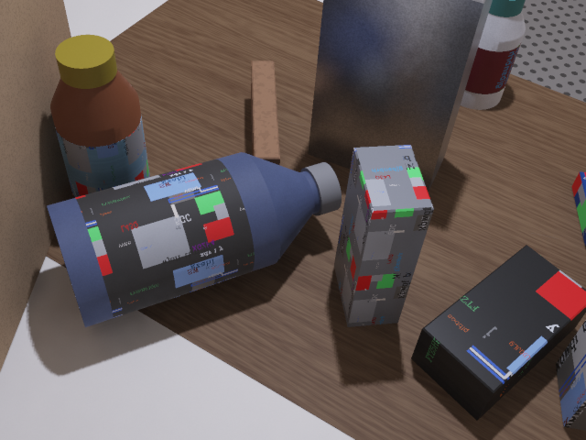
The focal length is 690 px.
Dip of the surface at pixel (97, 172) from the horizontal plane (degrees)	90
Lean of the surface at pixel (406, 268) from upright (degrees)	0
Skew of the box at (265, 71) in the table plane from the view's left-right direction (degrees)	87
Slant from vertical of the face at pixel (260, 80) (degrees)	90
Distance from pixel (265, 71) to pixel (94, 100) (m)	0.15
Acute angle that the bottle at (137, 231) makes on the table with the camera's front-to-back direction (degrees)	61
